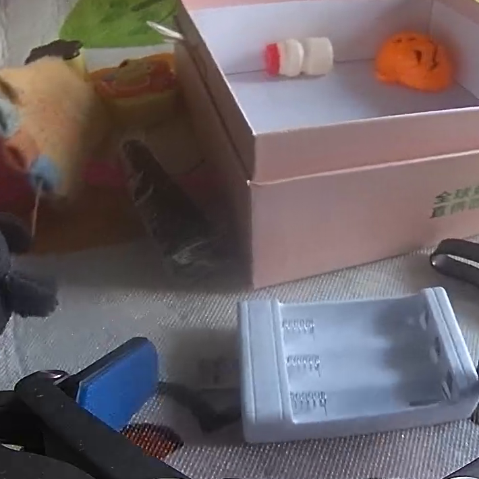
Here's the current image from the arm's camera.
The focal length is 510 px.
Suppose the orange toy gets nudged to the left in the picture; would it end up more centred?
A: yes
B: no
A
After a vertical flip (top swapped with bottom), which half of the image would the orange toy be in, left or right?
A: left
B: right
B
